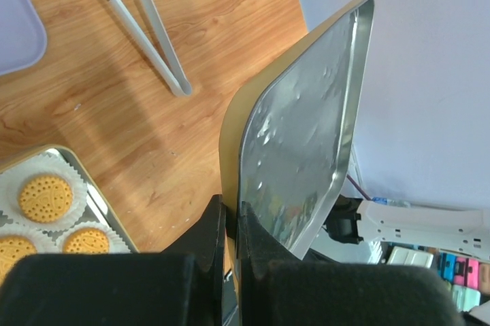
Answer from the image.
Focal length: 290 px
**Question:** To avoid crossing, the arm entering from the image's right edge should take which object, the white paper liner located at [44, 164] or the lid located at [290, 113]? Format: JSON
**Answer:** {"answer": "the lid"}

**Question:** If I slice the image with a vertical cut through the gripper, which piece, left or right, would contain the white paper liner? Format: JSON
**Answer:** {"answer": "left"}

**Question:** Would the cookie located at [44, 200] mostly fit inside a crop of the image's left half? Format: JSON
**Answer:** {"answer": "yes"}

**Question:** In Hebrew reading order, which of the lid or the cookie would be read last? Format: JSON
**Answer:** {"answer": "the cookie"}

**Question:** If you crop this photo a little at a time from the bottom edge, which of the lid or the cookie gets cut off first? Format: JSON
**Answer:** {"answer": "the cookie"}

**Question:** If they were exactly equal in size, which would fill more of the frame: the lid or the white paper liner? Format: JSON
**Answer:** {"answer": "the lid"}

